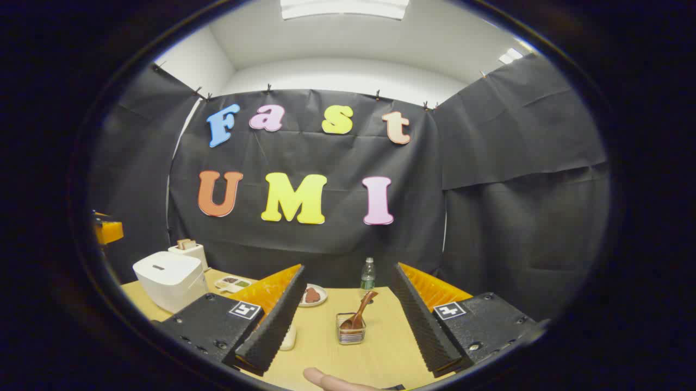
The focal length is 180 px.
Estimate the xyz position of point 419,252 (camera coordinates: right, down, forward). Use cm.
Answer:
(41.0, 36.0, 92.3)

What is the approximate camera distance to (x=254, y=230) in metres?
0.84

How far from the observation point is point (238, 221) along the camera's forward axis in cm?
81.8

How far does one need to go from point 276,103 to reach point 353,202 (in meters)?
0.93

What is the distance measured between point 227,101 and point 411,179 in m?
1.43

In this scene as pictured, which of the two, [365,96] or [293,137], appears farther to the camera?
[365,96]

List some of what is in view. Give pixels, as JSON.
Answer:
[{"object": "chopstick holder", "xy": [352, 334]}]

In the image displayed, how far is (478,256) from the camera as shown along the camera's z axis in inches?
26.02

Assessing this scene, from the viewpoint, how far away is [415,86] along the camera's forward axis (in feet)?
4.12

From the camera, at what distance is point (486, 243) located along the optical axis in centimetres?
63.1

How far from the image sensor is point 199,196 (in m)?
0.74

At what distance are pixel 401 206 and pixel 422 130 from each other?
0.64 metres

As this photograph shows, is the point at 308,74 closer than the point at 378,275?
No

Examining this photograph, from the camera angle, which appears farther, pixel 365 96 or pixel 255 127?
pixel 365 96

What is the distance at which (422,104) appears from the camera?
119.6 cm

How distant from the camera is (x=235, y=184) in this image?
84.3 cm

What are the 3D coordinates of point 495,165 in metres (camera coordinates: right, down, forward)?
(0.721, -0.183, 0.622)

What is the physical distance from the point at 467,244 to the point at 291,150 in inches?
45.40
